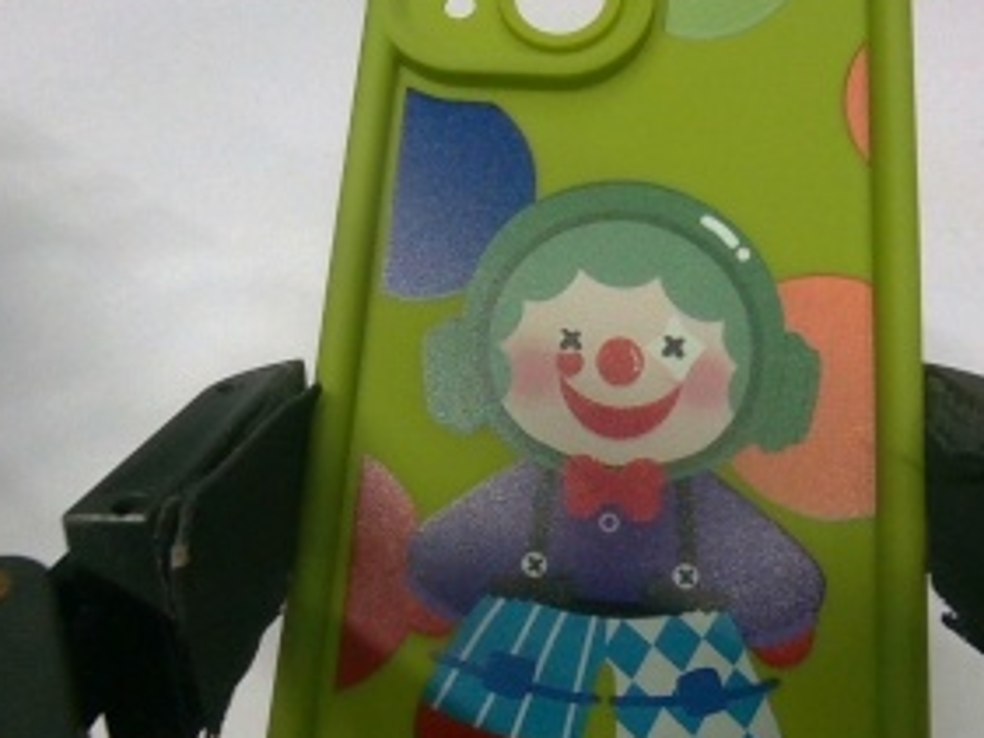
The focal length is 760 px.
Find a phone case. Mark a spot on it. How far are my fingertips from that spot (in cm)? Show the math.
Where the fingertips would meet: at (584, 410), depth ≈ 11.2 cm
Phone case: at (611, 585), depth ≈ 8.1 cm
Forward = object depth - fingertip depth = 8.1 - 11.2 = -3.1 cm
Right of the fingertips ≈ 0.0 cm
Down from the fingertips ≈ 1.7 cm
Distance = √(forward² + right² + down²) = √((-3.1)² + 0.0² + 1.7²) = 3.5 cm
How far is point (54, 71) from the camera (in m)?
0.313
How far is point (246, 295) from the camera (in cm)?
24.0
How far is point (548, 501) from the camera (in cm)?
8.3
